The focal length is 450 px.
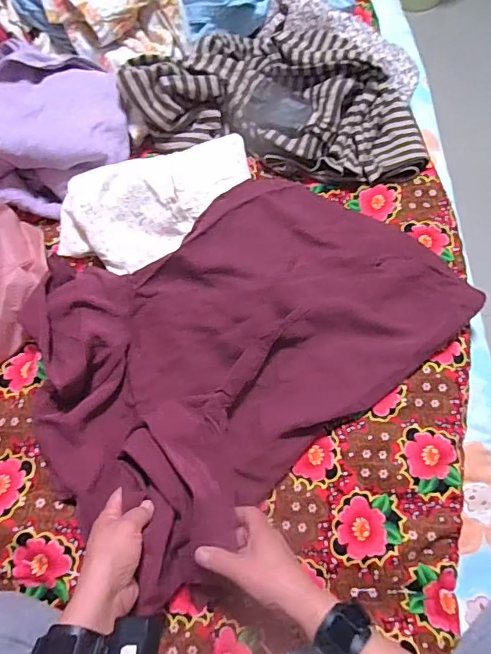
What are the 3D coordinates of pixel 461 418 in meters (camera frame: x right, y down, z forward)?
(0.265, 0.112, 0.558)

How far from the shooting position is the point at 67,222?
61.4 cm

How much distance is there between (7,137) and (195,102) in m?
0.266

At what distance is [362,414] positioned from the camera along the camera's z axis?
0.556 metres

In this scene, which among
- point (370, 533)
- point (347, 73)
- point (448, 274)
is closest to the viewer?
point (370, 533)

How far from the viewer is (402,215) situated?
0.657 meters

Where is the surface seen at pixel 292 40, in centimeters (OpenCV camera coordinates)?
(7.4, -44.9, 69.9)

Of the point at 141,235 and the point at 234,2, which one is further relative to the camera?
the point at 234,2

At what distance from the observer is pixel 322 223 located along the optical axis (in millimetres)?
659

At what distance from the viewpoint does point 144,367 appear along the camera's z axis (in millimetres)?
561

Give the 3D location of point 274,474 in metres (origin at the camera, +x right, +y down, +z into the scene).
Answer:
(0.035, 0.175, 0.539)

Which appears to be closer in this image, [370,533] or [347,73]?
[370,533]

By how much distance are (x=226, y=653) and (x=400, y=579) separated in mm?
203

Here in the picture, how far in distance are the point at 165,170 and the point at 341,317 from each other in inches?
11.97

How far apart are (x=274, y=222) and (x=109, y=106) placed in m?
0.299

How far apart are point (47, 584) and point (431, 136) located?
2.735 feet

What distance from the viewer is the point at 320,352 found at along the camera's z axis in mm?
574

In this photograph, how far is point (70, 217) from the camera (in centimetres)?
61.1

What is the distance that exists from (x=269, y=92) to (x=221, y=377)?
1.524 feet

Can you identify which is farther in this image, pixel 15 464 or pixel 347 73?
pixel 347 73

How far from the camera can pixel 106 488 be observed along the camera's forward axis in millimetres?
511

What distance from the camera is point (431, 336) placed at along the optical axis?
57.9 centimetres

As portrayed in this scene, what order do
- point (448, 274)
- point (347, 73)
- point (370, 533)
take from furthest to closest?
point (347, 73) > point (448, 274) > point (370, 533)
